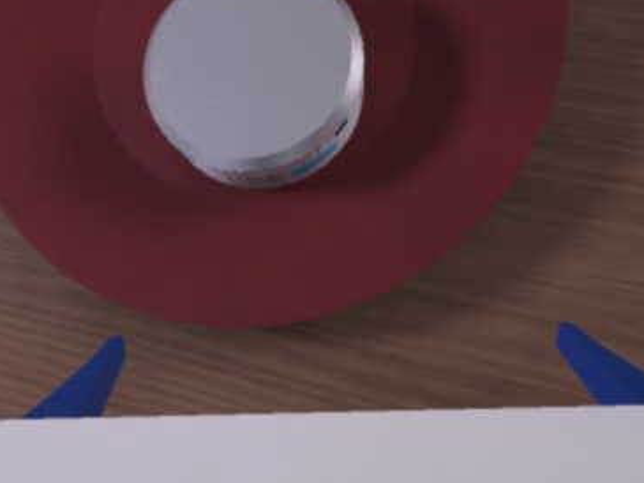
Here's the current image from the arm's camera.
Q1. How much is the distance from the can at (x=256, y=73) to point (x=219, y=55)? Use centimeters.
A1. Best guess: 1.6 cm.

Q2. 10 cm: is point (x=381, y=212) farther than that from the camera?
A2. Yes.

Q3. Estimate how far point (x=512, y=237) lies from point (x=440, y=94) in the physical scene. Use centimeters.
A3. Somewhere around 6.4 cm.

Q4. I want to know how far point (x=630, y=293) is from the camera. Use centimeters.
A4. Point (x=630, y=293) sits about 22.8 cm away.

Q5. what depth is the can at (x=256, y=73) at
Use centimeters.
A5. About 21.0 cm.

Q6. Could you estimate how far point (x=440, y=94) is from the camera? Use centimeters.
A6. Close to 23.5 cm.

Q7. What's the z-distance of point (x=127, y=321) from the camera? Use centimeters.
A7. About 24.0 cm.

Q8. Where along the depth axis is point (x=512, y=237), counting from the camera? Use centimeters.
A8. Close to 23.4 cm.

